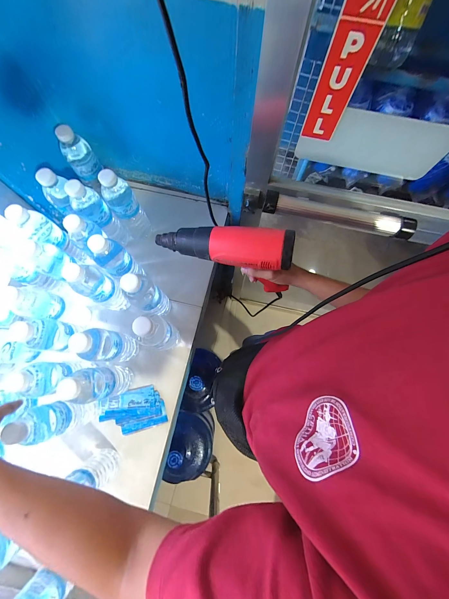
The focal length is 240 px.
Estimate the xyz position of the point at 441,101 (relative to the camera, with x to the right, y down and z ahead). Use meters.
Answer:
(0.905, -0.826, 1.013)

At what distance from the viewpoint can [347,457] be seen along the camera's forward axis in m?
0.20

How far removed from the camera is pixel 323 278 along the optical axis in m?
0.48

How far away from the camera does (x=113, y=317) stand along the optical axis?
0.60 metres

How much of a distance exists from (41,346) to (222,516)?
0.40 m

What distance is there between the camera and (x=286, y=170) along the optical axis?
1.590ft

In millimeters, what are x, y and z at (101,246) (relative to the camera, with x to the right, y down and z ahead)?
(-219, -94, 431)

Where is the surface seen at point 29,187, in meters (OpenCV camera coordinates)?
(-0.417, -0.239, 0.519)

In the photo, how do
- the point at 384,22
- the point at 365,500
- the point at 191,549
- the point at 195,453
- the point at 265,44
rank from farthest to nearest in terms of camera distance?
the point at 195,453 > the point at 265,44 > the point at 384,22 > the point at 191,549 > the point at 365,500

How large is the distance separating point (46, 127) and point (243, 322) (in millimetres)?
1128

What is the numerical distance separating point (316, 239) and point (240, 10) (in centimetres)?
144.7

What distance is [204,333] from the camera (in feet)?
4.59

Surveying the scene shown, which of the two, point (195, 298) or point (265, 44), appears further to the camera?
point (195, 298)

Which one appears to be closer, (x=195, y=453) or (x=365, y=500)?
(x=365, y=500)

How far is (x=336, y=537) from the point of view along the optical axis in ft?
0.52

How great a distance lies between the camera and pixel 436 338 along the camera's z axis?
0.614ft

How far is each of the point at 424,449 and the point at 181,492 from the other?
1432mm

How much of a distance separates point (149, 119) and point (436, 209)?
596 mm

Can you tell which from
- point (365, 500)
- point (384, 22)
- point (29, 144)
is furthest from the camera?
point (29, 144)

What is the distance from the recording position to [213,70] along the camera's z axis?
1.214 feet

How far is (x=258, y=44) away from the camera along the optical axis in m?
0.31

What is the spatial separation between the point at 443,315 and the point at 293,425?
190 millimetres

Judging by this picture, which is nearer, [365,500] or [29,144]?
[365,500]
